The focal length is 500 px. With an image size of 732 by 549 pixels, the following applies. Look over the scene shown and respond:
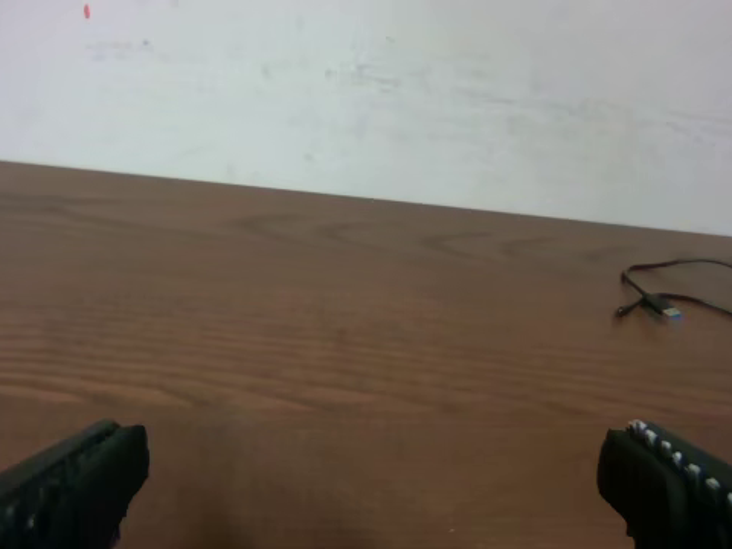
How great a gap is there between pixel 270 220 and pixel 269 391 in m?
0.236

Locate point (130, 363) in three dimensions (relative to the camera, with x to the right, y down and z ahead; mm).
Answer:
(-152, 58, 322)

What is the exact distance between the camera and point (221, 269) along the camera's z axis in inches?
16.79

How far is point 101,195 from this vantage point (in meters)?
0.503

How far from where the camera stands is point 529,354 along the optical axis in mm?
393

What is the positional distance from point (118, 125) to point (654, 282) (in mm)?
600

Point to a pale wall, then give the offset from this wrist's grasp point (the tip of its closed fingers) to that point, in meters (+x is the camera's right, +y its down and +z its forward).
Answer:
(374,92), offset (0.008, -0.228, 0.433)

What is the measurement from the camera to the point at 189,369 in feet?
1.065

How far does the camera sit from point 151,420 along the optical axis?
28.9cm

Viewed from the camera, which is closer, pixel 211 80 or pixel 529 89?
pixel 211 80

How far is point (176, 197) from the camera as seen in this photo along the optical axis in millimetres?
523

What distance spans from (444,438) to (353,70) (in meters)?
0.382

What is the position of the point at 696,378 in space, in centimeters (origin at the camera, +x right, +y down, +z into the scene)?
(27.4, 8.7, 40.1)

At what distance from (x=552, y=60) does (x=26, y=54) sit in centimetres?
53.1

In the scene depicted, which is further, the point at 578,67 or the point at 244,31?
the point at 578,67

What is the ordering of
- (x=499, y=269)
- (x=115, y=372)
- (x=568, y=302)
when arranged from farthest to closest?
(x=499, y=269), (x=568, y=302), (x=115, y=372)

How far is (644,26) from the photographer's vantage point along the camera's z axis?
519 mm

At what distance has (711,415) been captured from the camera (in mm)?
365
